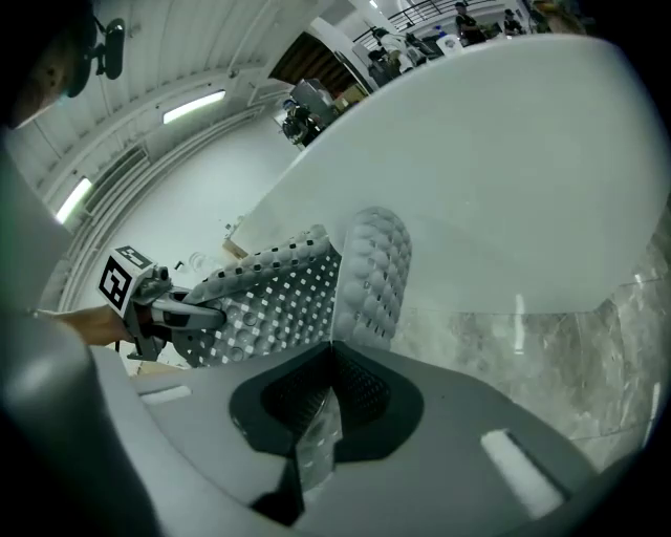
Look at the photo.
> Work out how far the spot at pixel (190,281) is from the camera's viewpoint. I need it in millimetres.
Somewhere near 2290 mm.
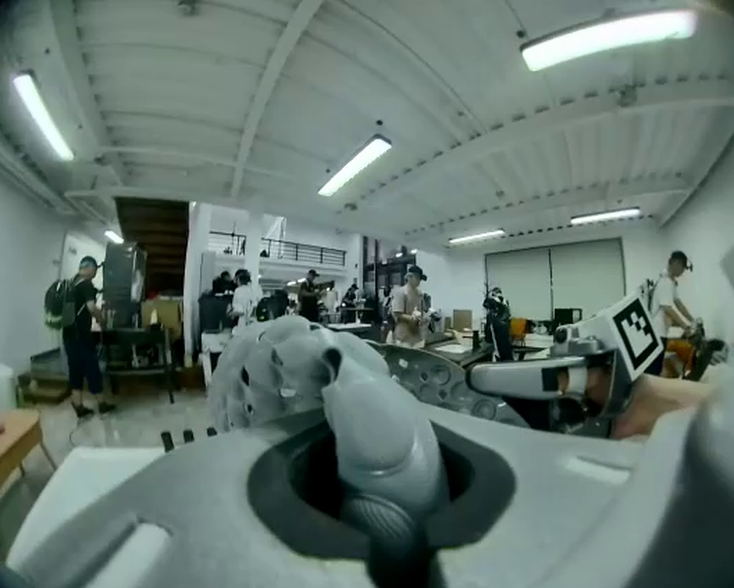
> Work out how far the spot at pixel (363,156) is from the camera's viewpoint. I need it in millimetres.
Somewhere near 1837 mm.
